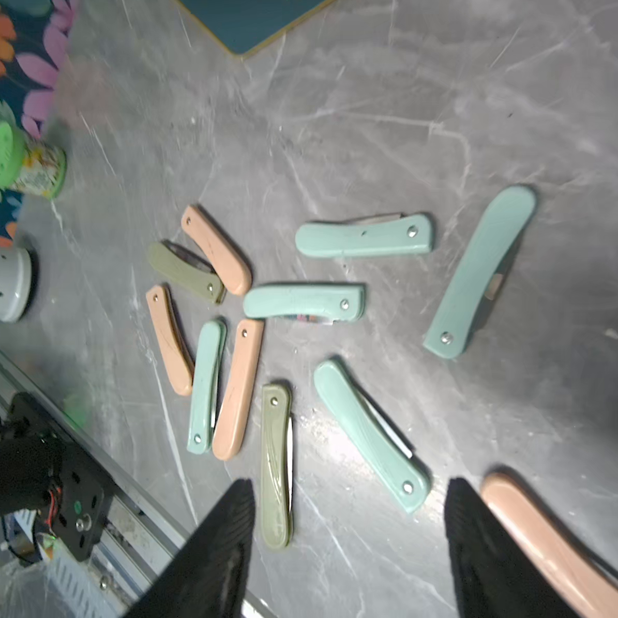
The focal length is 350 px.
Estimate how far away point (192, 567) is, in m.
0.064
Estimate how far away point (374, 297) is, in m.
0.227
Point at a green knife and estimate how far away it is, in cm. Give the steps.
Pixel: (383, 448)
Edges: (355, 446), (387, 422)
Span in the image = √((387 − 355)² + (446 − 422)²) = 40 px
Physical span ≈ 2.4 cm
Distance = focal length × physical span ÷ span in the image = 350 × 2.4 ÷ 40 = 21.0 cm
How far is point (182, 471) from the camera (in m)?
0.285
